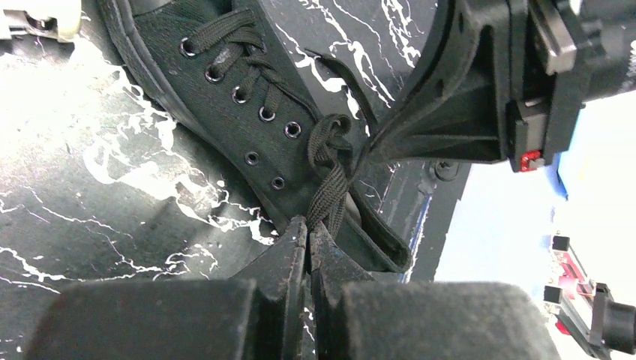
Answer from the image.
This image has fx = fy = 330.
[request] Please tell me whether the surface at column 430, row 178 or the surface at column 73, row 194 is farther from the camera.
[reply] the surface at column 430, row 178
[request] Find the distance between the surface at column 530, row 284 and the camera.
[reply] 22.5 inches
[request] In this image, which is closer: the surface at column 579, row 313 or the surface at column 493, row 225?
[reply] the surface at column 493, row 225
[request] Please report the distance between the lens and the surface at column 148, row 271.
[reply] 7.1 inches
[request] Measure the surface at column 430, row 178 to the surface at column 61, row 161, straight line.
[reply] 13.0 inches
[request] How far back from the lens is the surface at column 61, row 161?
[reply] 6.2 inches
